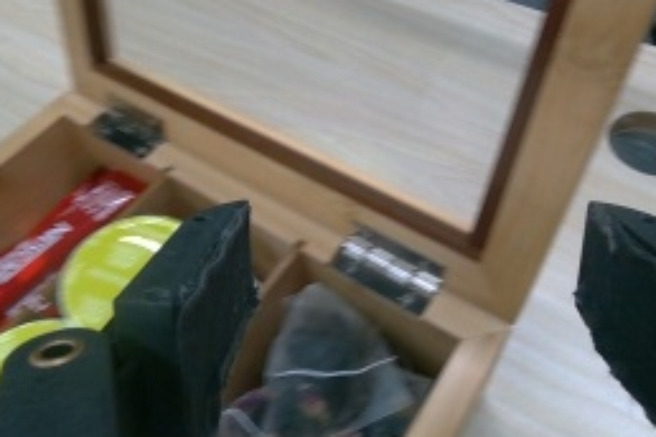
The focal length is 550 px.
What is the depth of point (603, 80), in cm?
13.4
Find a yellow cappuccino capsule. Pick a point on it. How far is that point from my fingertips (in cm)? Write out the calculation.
Where the fingertips would meet: at (411, 232), depth ≈ 11.2 cm
Yellow cappuccino capsule: at (108, 257), depth ≈ 20.4 cm
Forward = object depth − fingertip depth = 20.4 − 11.2 = 9.2 cm
Right of the fingertips ≈ -10.5 cm
Down from the fingertips ≈ 1.5 cm
Distance = √(forward² + right² + down²) = √(9.2² + (-10.5)² + 1.5²) = 14.0 cm
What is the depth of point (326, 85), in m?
0.36
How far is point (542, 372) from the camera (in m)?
0.25
